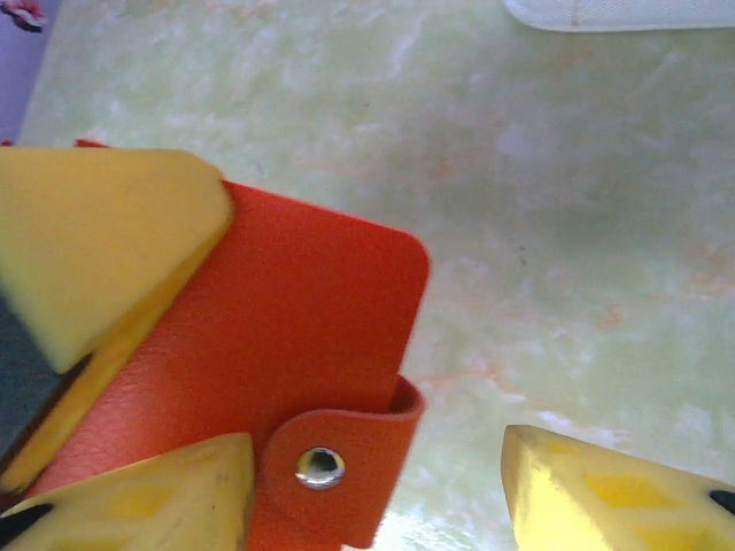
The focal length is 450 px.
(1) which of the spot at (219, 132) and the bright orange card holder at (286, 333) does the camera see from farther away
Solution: spot at (219, 132)
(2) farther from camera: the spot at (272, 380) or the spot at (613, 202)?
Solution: spot at (613, 202)
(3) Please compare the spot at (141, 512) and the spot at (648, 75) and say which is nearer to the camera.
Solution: spot at (141, 512)
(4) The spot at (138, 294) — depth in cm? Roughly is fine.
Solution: 7
